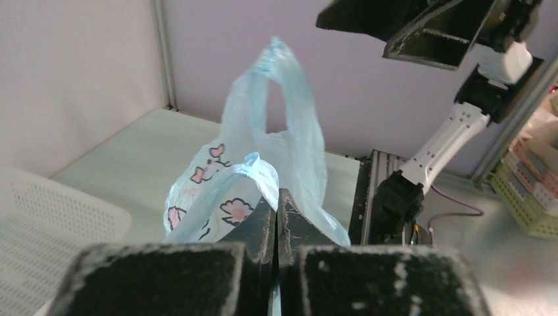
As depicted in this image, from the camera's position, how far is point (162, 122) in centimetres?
90.0

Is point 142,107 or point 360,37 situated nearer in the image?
point 360,37

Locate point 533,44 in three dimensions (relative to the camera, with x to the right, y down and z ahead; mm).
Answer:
(562, -253, 624)

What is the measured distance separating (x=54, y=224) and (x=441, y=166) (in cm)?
75.8

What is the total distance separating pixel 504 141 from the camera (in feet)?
2.425

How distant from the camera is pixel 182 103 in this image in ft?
3.388

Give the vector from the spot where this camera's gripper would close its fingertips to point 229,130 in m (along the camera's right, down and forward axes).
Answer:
(-0.055, -0.049, 0.160)

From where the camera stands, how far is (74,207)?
514 millimetres

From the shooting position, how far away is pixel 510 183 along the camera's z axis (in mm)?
732

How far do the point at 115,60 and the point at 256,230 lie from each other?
2.822 feet

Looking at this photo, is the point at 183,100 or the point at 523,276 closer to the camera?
the point at 523,276

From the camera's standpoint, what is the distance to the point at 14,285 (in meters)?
0.467

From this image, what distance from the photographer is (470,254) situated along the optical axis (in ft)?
2.026

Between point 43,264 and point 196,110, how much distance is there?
2.144 feet

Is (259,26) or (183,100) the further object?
(183,100)

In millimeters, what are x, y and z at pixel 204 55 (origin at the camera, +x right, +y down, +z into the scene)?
(-242, -327, 898)

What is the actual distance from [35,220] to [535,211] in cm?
108.3

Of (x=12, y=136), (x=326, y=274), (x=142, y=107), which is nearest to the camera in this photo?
(x=326, y=274)

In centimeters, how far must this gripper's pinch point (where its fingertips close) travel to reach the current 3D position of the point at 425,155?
48.1

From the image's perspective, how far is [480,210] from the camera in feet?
2.396

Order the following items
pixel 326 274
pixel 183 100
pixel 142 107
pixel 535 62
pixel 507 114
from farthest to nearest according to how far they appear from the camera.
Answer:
1. pixel 183 100
2. pixel 142 107
3. pixel 507 114
4. pixel 535 62
5. pixel 326 274

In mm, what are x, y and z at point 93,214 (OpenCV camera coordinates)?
(-335, 100, 502)

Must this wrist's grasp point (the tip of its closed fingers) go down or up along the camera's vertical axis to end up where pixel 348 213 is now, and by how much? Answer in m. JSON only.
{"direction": "down", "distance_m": 0.113}

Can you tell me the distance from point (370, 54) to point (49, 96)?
30.56 inches

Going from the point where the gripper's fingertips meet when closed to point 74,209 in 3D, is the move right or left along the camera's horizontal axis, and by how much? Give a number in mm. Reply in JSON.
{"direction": "left", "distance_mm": 378}

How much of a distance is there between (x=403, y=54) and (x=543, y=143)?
67.8 centimetres

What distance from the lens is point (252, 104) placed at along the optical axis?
0.298m
